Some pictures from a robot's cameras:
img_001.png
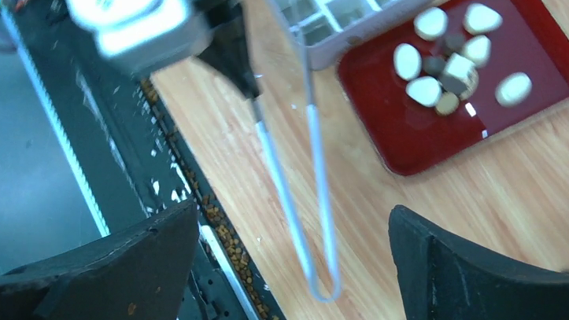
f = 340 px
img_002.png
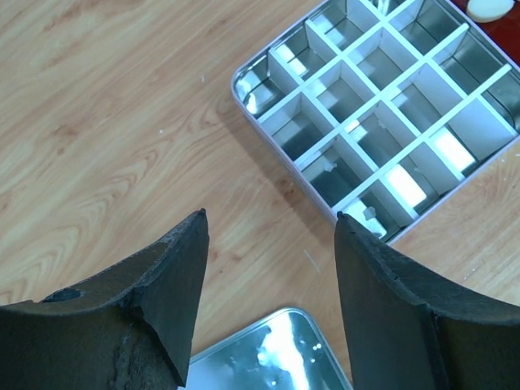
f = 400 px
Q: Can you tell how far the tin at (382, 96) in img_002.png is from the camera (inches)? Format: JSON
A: {"value_in": 12.1}
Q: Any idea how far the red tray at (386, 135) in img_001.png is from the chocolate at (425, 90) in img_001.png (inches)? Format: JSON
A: {"value_in": 2.6}
